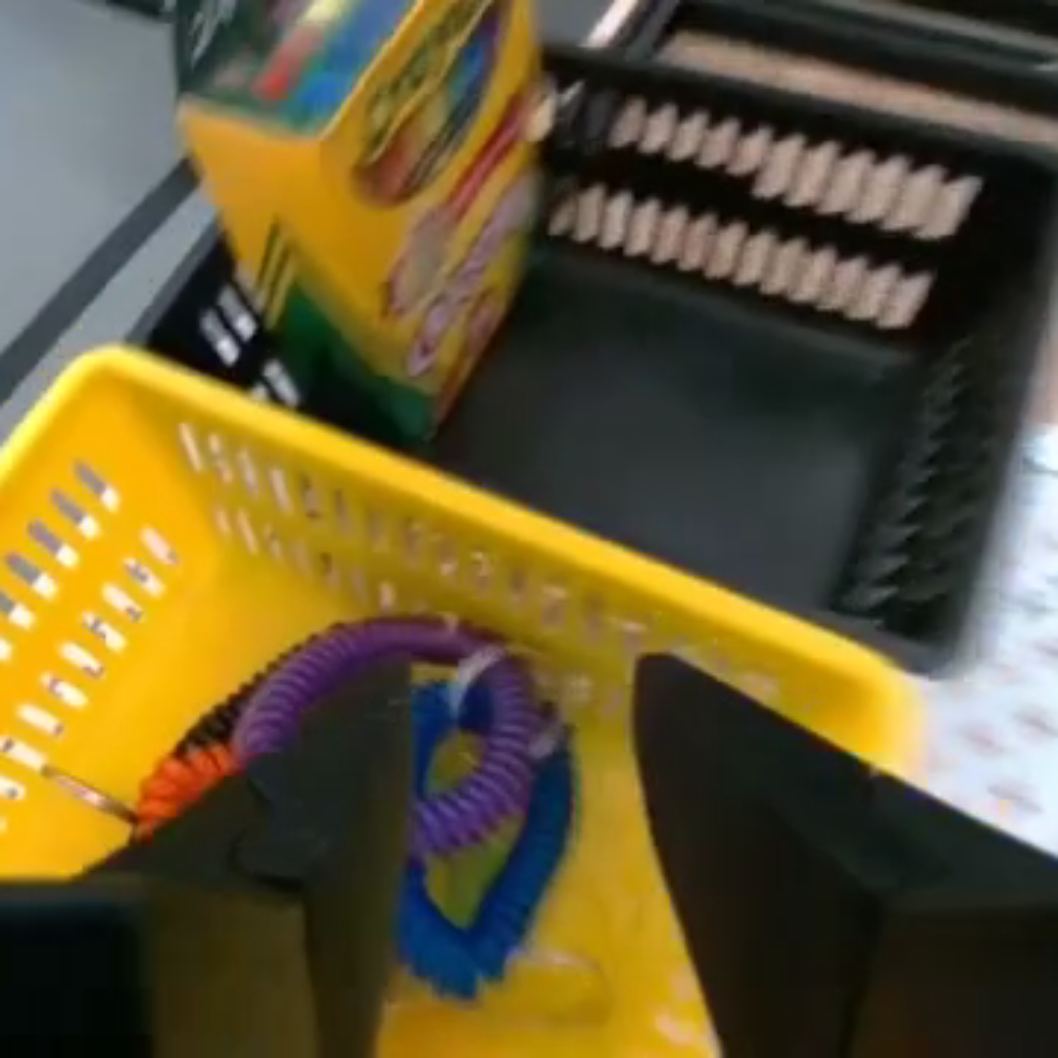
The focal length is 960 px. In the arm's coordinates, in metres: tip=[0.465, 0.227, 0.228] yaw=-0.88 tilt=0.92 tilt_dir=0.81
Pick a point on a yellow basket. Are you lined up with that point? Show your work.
Yellow basket: at (177, 527)
Where the gripper would land if lowered straight down: (562, 857)
Error right in the picture: about -0.078 m
Error up in the picture: about 0.069 m
Picture right, in the arm's axes = (cos(yaw), sin(yaw)) = (cos(-0.88), sin(-0.88)) = (0.637, -0.771)
Picture up, in the arm's axes = (-sin(yaw), cos(yaw)) = (0.771, 0.637)
Move = error right * picture right + error up * picture up = -0.078 * (0.637, -0.771) + 0.069 * (0.771, 0.637) = (0.004, 0.104) m
New position = tip + move = (0.465, 0.227) + (0.004, 0.104) = (0.469, 0.331) m
Distance to move = sqrt(0.004^2 + 0.104^2) = 0.104 m
Lined up (within 0.02 m)? 0.104 >= 0.02, so no
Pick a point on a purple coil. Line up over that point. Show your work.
Purple coil: at (465, 812)
Where the gripper would land if lowered straight down: (562, 857)
Error right in the picture: about -0.014 m
Error up in the picture: about 0.001 m
Picture right, in the arm's axes = (cos(yaw), sin(yaw)) = (cos(-0.88), sin(-0.88)) = (0.637, -0.771)
Picture up, in the arm's axes = (-sin(yaw), cos(yaw)) = (0.771, 0.637)
Move = error right * picture right + error up * picture up = -0.014 * (0.637, -0.771) + 0.001 * (0.771, 0.637) = (-0.008, 0.011) m
New position = tip + move = (0.465, 0.227) + (-0.008, 0.011) = (0.457, 0.238) m
Distance to move = sqrt((-0.008)^2 + 0.011^2) = 0.014 m
Lined up already (within 0.02 m)? 0.014 < 0.02, so yes
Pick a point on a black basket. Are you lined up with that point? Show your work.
Black basket: at (750, 392)
Where the gripper would land if lowered straight down: (562, 857)
Error right in the picture: about 0.050 m
Error up in the picture: about 0.105 m
Picture right, in the arm's axes = (cos(yaw), sin(yaw)) = (cos(-0.88), sin(-0.88)) = (0.637, -0.771)
Picture up, in the arm's axes = (-sin(yaw), cos(yaw)) = (0.771, 0.637)
Move = error right * picture right + error up * picture up = 0.050 * (0.637, -0.771) + 0.105 * (0.771, 0.637) = (0.113, 0.028) m
New position = tip + move = (0.465, 0.227) + (0.113, 0.028) = (0.578, 0.255) m
Distance to move = sqrt(0.113^2 + 0.028^2) = 0.116 m
Lined up (within 0.02 m)? 0.116 >= 0.02, so no
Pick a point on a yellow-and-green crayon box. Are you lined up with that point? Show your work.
Yellow-and-green crayon box: at (354, 98)
Where the gripper would land if lowered straight down: (562, 857)
Error right in the picture: about -0.021 m
Error up in the picture: about 0.090 m
Picture right, in the arm's axes = (cos(yaw), sin(yaw)) = (cos(-0.88), sin(-0.88)) = (0.637, -0.771)
Picture up, in the arm's axes = (-sin(yaw), cos(yaw)) = (0.771, 0.637)
Move = error right * picture right + error up * picture up = -0.021 * (0.637, -0.771) + 0.090 * (0.771, 0.637) = (0.056, 0.074) m
New position = tip + move = (0.465, 0.227) + (0.056, 0.074) = (0.521, 0.301) m
Distance to move = sqrt(0.056^2 + 0.074^2) = 0.093 m
Lined up (within 0.02 m)? 0.093 >= 0.02, so no
